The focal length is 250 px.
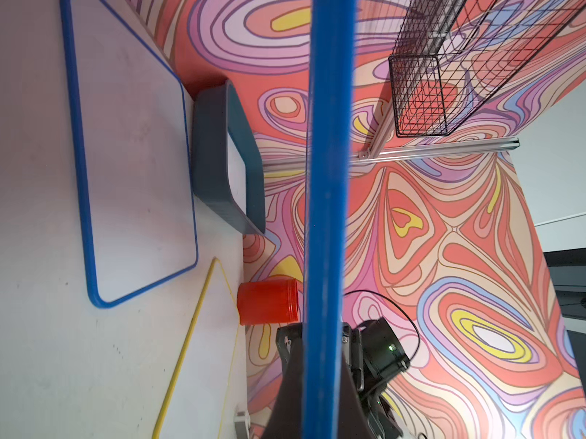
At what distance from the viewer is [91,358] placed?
0.746 feet

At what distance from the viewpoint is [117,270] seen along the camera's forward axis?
0.862 feet

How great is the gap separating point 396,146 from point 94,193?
81.0cm

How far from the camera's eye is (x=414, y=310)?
72.4 cm

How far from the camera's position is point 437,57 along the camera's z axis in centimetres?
41.7

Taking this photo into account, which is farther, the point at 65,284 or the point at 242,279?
the point at 242,279

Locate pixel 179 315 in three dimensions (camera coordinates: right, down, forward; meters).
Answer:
(-0.167, 0.133, 0.374)

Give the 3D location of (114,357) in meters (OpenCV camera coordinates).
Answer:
(-0.174, 0.127, 0.252)

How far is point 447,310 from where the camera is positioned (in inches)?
28.19

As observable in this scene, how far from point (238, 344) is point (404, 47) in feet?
2.32

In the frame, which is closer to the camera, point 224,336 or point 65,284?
point 65,284

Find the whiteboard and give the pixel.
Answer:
(327, 190)

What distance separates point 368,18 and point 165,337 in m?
0.56

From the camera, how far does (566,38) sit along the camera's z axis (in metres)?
0.46

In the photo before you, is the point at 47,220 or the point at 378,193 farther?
the point at 378,193

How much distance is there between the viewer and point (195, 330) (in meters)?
0.42

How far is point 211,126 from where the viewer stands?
449 mm

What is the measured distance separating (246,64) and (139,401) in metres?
0.51
